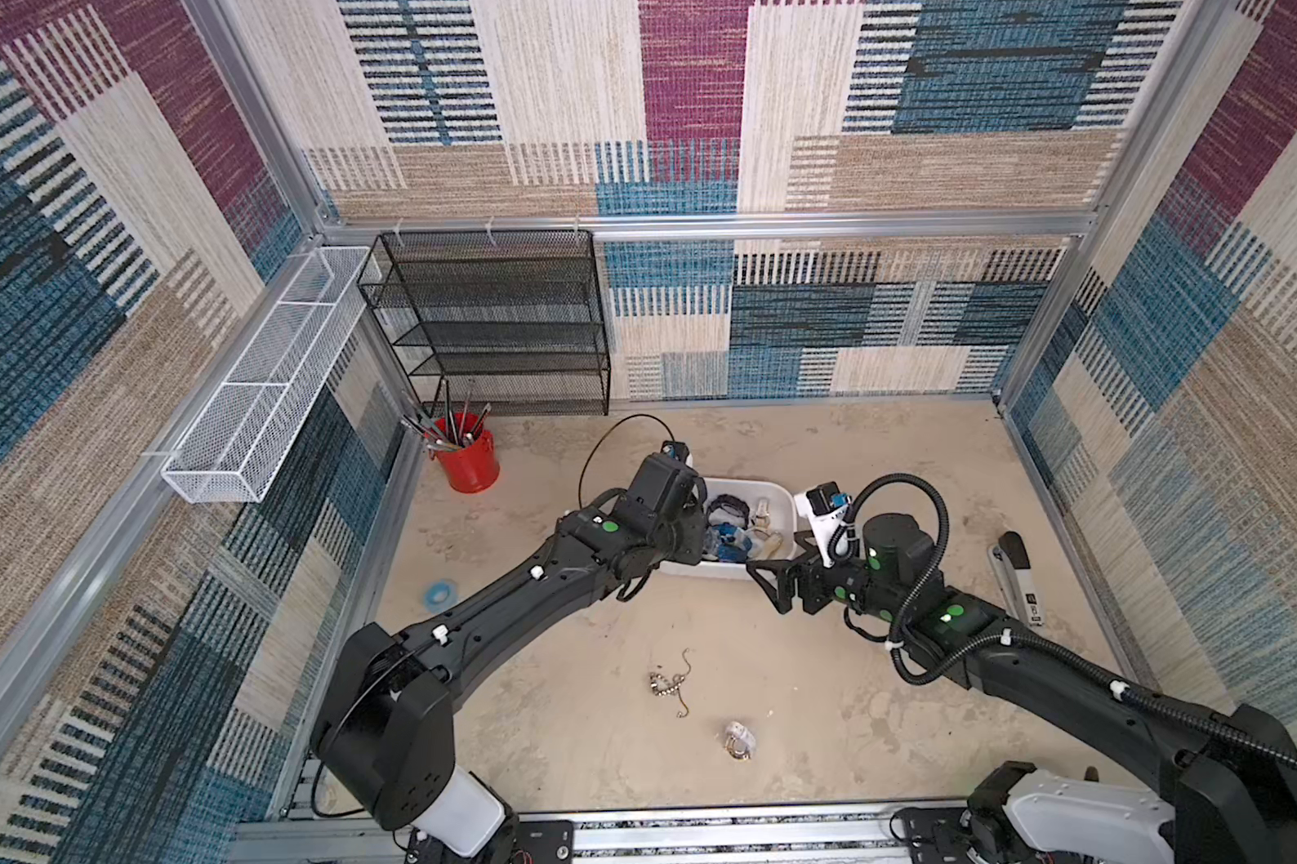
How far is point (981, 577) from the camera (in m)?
0.985
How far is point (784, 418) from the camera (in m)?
1.217
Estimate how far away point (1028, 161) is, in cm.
90.6
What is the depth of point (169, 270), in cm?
68.5
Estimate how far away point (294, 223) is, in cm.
91.3
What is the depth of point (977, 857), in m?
0.734
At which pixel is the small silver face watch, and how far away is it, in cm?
(740, 745), 78.8 cm
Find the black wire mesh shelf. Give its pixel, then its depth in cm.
(495, 318), 110.9 cm
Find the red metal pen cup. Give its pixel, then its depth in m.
(472, 466), 1.066 m
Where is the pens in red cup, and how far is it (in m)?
(453, 437), 1.066 m
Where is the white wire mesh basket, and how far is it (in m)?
(235, 441), 0.722 m
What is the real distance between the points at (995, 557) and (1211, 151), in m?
0.607
